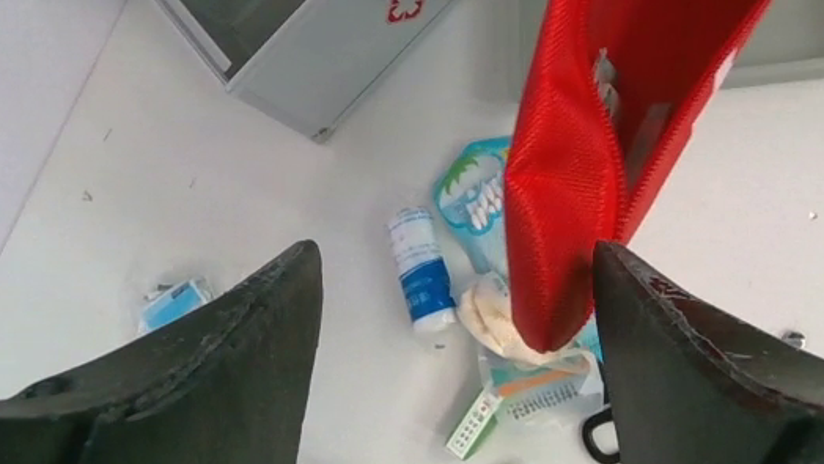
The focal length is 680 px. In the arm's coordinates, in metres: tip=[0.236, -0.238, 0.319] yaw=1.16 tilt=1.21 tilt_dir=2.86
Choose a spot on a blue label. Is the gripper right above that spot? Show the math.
Blue label: at (425, 283)
Spot straight below the gripper: (627, 342)
Offset right in the picture ≈ -0.124 m
Offset up in the picture ≈ 0.040 m
Picture right, in the arm's axes = (cos(yaw), sin(yaw)) = (cos(1.16), sin(1.16)) = (0.399, 0.917)
Picture up, in the arm's axes = (-sin(yaw), cos(yaw)) = (-0.917, 0.399)
Move = offset right * picture right + offset up * picture up = -0.124 * (0.399, 0.917) + 0.040 * (-0.917, 0.399) = (-0.086, -0.098) m
Goal = tip + move = (0.236, -0.238) + (-0.086, -0.098) = (0.150, -0.336) m
Distance to move = sqrt((-0.086)^2 + (-0.098)^2) = 0.130 m
Lined up (within 0.02 m)? 0.130 >= 0.02, so no
